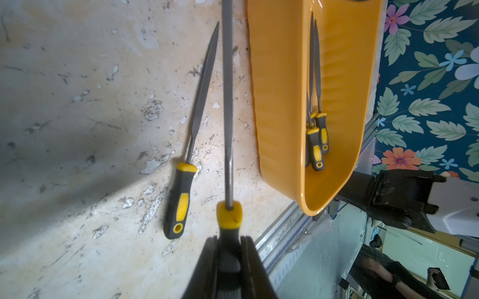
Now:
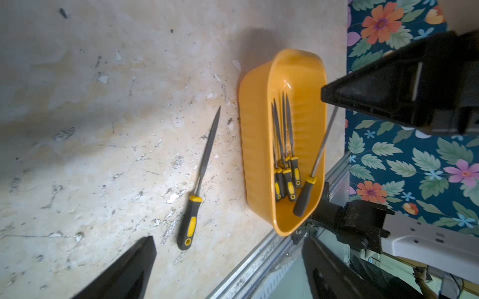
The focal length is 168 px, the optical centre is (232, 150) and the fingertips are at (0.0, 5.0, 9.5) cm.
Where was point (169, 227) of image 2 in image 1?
[149, 209]
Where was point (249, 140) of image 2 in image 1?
[266, 80]
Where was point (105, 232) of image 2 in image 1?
[34, 220]
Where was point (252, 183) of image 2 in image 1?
[268, 146]
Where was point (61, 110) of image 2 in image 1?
out of view
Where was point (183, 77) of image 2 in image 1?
out of view
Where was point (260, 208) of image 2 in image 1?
[280, 179]
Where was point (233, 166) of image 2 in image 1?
[241, 122]
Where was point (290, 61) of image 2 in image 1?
out of view
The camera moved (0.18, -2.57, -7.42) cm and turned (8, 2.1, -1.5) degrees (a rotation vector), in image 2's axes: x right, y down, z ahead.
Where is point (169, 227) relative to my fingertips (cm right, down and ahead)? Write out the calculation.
Match in image 1: (149, 209)
Lens distortion: small
With the camera's turn undone = (149, 209) rotated by (-8, -2.1, 1.5) degrees = (134, 236)
Disparity in x = 134 − 169 = -35 px
Pixels from centre = 134 − 232 = -98 px
Depth = (focal length × move right − pixels from centre × move ahead) ÷ disparity = (168 × 0.18 − (-98) × (-7.42)) ÷ (-35) = (30.24 − 727.16) ÷ (-35) = -696.92 ÷ (-35) = 19.9 cm
Right of the camera ≈ -7.5 cm
Down from the camera ≈ 8.6 cm
From the fingertips = (right, down, depth) − fingertips = (-7.5, 8.6, 19.9) − (0.0, 5.0, 9.5) = (-7.5, 3.6, 10.4) cm
Between the fingers? no
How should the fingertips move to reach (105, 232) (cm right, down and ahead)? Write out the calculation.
Match in image 1: (34, 220)
Lens distortion: small
With the camera's turn undone = (34, 220) rotated by (-8, -2.1, 1.5) degrees = (1, 248)
Disparity in x = 1 − 105 = -104 px
Pixels from centre = 1 − 232 = -231 px
Depth = (focal length × move right − pixels from centre × move ahead) ÷ disparity = (168 × 0.18 − (-231) × (-7.42)) ÷ (-104) = (30.24 − 1714.02) ÷ (-104) = -1683.78 ÷ (-104) = 16.2 cm
Right of the camera ≈ -12.3 cm
Down from the camera ≈ 7.5 cm
From the fingertips = (right, down, depth) − fingertips = (-12.3, 7.5, 16.2) − (0.0, 5.0, 9.5) = (-12.3, 2.5, 6.7) cm
Between the fingers? no
